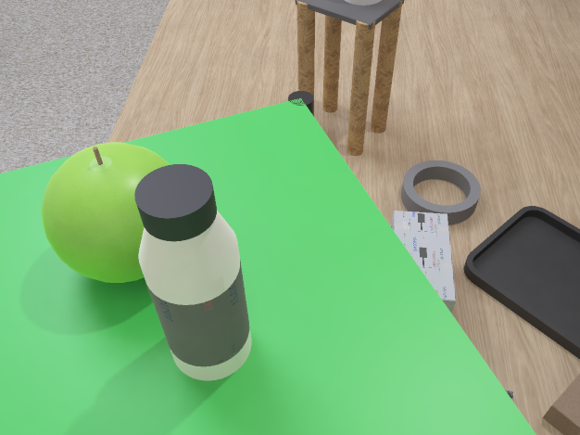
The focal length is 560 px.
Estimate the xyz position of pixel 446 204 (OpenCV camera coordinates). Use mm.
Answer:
(213, -18, 764)

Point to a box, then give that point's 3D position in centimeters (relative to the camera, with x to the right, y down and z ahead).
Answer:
[578,404], at (27.9, 18.1, 53.4)

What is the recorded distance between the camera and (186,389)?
11.06 inches

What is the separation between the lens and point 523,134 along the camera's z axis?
86.2 centimetres

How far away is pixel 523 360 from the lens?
1.969ft

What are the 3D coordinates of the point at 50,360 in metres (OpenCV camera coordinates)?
(-0.127, 0.076, 0.294)

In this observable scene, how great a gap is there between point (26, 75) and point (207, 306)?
2629 millimetres

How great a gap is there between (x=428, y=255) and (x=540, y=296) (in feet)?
0.53

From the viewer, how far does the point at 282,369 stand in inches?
11.31

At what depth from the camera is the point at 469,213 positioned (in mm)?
737

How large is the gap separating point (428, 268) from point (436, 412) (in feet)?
1.09

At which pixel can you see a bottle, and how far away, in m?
[193, 272], 0.223 m

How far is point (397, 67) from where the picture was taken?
1.00 m

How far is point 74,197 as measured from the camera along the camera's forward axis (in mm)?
280

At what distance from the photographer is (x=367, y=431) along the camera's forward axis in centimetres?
26.4
